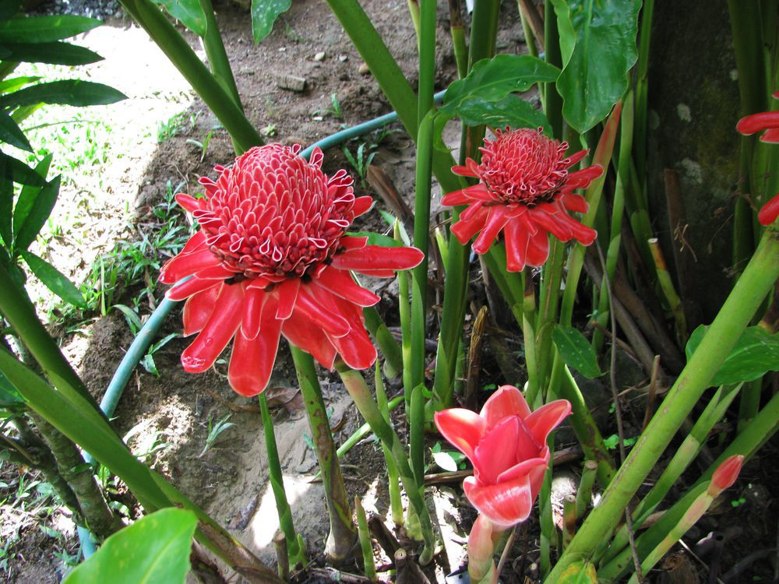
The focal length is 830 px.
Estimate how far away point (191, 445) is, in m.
0.968
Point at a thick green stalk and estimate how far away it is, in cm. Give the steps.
Position in the image: (326, 459)
Opposite edges: (299, 349), (347, 556)
Apparent size = sqrt((347 - 299)^2 + (556 - 349)^2) = 212 px
True size: about 17.0 cm
Distance from the camera = focal length * true size / apparent size = 830 * 17.0 / 212 = 66.6 cm
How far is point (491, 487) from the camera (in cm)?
46.6
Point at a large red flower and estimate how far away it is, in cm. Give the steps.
Position in the image: (276, 265)
Opposite edges: (244, 394), (316, 149)
Apparent size = sqrt((316 - 244)^2 + (394 - 149)^2) = 255 px
True size: about 14.9 cm
Distance from the camera = focal length * true size / apparent size = 830 * 14.9 / 255 = 48.5 cm
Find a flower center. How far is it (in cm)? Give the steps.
Position in the image: (275, 212)
Opposite edges: (200, 223), (353, 202)
Apparent size = sqrt((353 - 200)^2 + (223 - 202)^2) = 154 px
True size: about 8.8 cm
Distance from the camera = focal length * true size / apparent size = 830 * 8.8 / 154 = 47.4 cm
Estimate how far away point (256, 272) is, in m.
0.478
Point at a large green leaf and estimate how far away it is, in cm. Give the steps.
Position in the image: (497, 79)
Opposite edges: (444, 98), (553, 65)
Apparent size = sqrt((553 - 444)^2 + (98 - 65)^2) = 114 px
True size: about 8.1 cm
Distance from the camera = focal length * true size / apparent size = 830 * 8.1 / 114 = 59.0 cm
